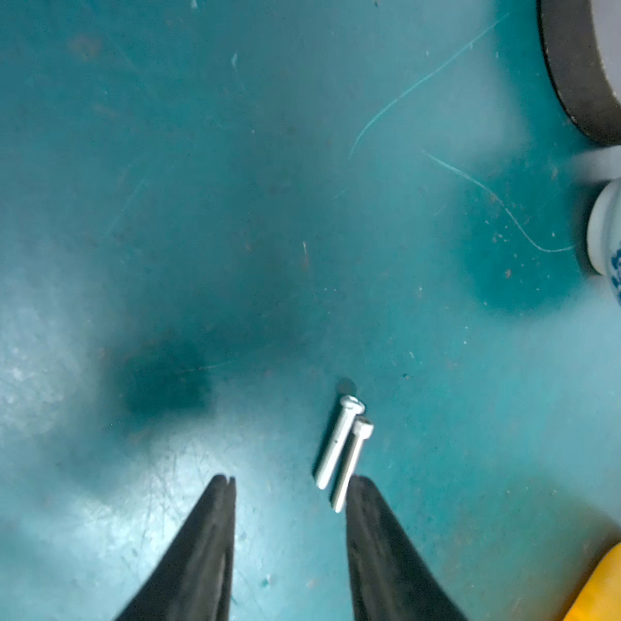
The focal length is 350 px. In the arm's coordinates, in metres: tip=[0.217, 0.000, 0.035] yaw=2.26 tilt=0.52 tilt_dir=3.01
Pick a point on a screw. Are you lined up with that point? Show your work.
Screw: pixel (361, 430)
Where the gripper would land: (263, 447)
Offset right in the picture ~ 0.037 m
Offset up in the picture ~ 0.001 m
Picture right, in the arm's axes = (cos(yaw), sin(yaw)) = (cos(2.26), sin(2.26)) = (-0.636, 0.772)
Picture up, in the arm's axes = (-sin(yaw), cos(yaw)) = (-0.772, -0.636)
Move = offset right * picture right + offset up * picture up = 0.037 * (-0.636, 0.772) + 0.001 * (-0.772, -0.636) = (-0.024, 0.028) m
New position = tip + move = (0.217, 0.000) + (-0.024, 0.028) = (0.193, 0.028) m
Distance to move = sqrt((-0.024)**2 + 0.028**2) = 0.037 m
Lined up (within 0.02 m)? 0.037 >= 0.02, so no
